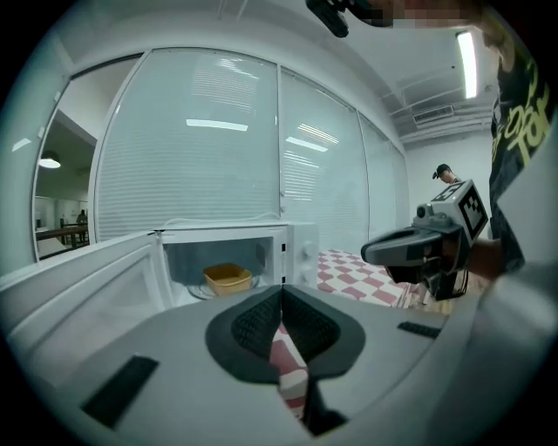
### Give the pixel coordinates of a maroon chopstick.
no maroon chopstick in this image

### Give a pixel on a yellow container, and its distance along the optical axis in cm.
(x=229, y=277), 43.5 cm

